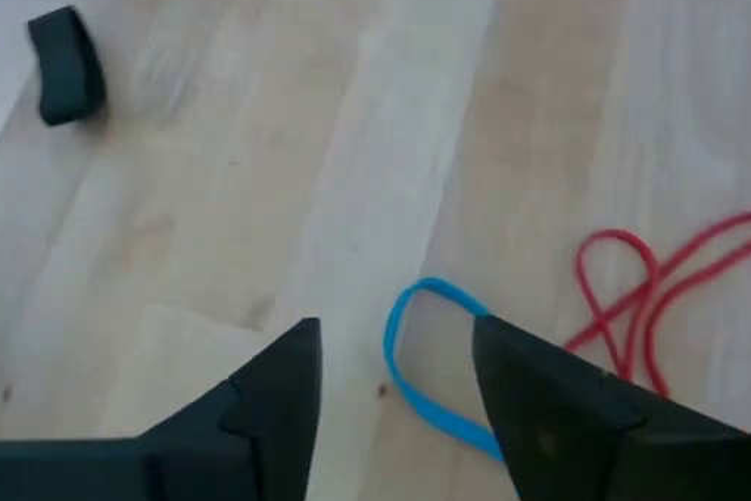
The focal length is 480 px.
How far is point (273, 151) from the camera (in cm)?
18.4
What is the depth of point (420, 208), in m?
0.171
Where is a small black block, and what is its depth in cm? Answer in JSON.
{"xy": [72, 97], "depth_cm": 18.1}
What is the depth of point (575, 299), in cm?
15.7
